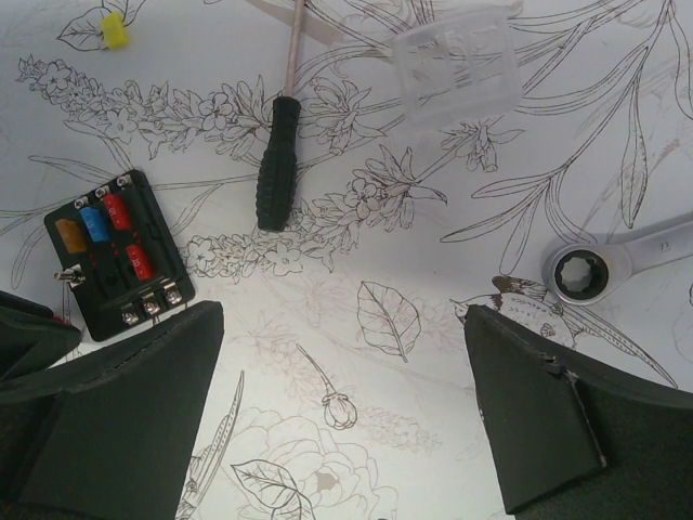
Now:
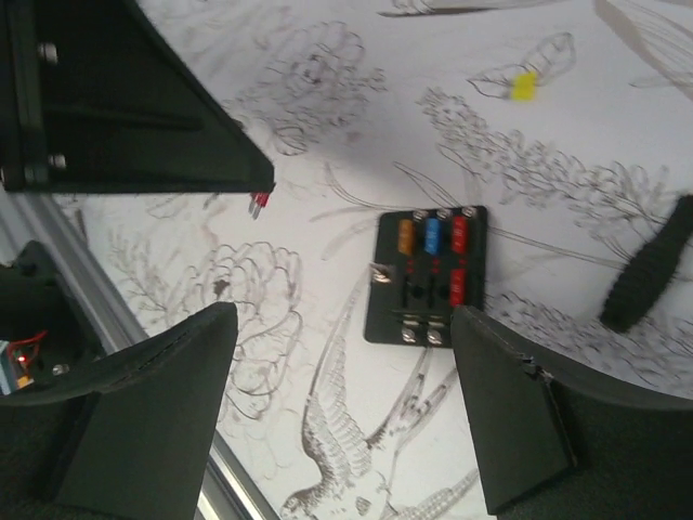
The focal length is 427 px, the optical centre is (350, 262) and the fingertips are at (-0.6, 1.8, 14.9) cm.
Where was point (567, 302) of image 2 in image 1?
[240, 223]
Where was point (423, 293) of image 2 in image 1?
[117, 278]
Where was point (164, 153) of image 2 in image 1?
out of view
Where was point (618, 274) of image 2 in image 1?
[257, 185]
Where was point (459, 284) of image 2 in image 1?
[137, 257]
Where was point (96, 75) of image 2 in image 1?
out of view
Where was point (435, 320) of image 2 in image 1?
[145, 293]
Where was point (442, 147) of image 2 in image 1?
[69, 123]
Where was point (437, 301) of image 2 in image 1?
[131, 280]
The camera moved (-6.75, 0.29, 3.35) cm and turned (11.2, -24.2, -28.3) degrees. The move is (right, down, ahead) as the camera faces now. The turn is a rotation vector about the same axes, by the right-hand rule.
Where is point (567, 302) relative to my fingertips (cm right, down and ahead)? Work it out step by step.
Match in image 1: (240, 223)
Lens distortion: small
Without the rotation = (240, 223) rotated by (-11.2, 24.2, 28.3) degrees = (427, 302)
Parallax in x = 427 - 567 = -140 px
Pixels from centre = 427 - 350 = 77 px
Depth = (focal length × move right - pixels from centre × move ahead) / parallax = (427 × (-6.75) - 77 × 3.35) / (-140) = (-2882.25 - 257.95) / (-140) = -3140.2 / (-140) = 22.4 cm
Right of the camera = (x - centre x) × depth / focal length = (567 - 350) × 22.4 / 427 = 11.4 cm
Down from the camera = (y - centre y) × depth / focal length = (302 - 262) × 22.4 / 427 = 2.1 cm
Offset = (right, down, depth) - fingertips = (11.4, 2.1, 22.4) - (-0.6, 1.8, 14.9) = (12.0, 0.3, 7.5) cm
Would the fingertips close on that exact spot? no
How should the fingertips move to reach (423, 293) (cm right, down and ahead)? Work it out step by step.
Match in image 1: (117, 278)
Lens distortion: small
Without the rotation = (117, 278) rotated by (-11.2, 24.2, 28.3) degrees = (309, 294)
Parallax in x = 309 - 423 = -114 px
Pixels from centre = 309 - 350 = -41 px
Depth = (focal length × move right - pixels from centre × move ahead) / parallax = (427 × (-6.75) - (-41) × 3.35) / (-114) = (-2882.25 - (-137.35)) / (-114) = -2744.9 / (-114) = 24.1 cm
Right of the camera = (x - centre x) × depth / focal length = (423 - 350) × 24.1 / 427 = 4.1 cm
Down from the camera = (y - centre y) × depth / focal length = (293 - 262) × 24.1 / 427 = 1.7 cm
Offset = (right, down, depth) - fingertips = (4.1, 1.7, 24.1) - (-0.6, 1.8, 14.9) = (4.7, -0.1, 9.2) cm
Would the fingertips close on that exact spot? no
